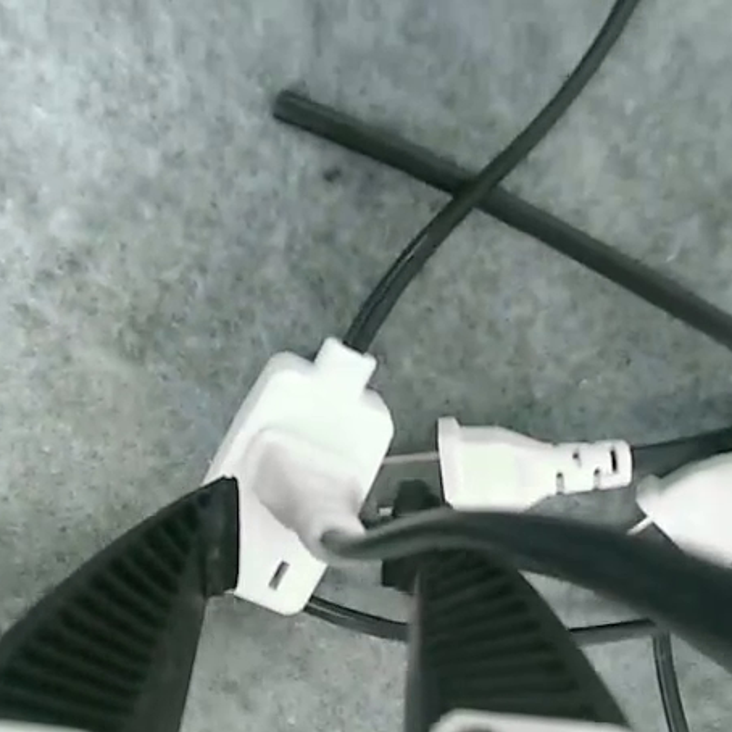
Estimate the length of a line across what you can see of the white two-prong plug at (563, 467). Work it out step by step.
Real span: about 4.1 cm
Edge pixels: (439, 462), (632, 470)
Span in the image = sqrt((632 - 439)^2 + (470 - 462)^2) = 193 px
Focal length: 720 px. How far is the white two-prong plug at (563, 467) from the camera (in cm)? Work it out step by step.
Distance = focal length * real span / span in the image = 720 * 4.1 / 193 = 15.3 cm
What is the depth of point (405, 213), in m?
0.145
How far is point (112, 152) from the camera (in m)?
0.141
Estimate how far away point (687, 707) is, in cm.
18.7
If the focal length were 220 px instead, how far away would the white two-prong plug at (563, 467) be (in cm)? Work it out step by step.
Distance = focal length * real span / span in the image = 220 * 4.1 / 193 = 4.7 cm
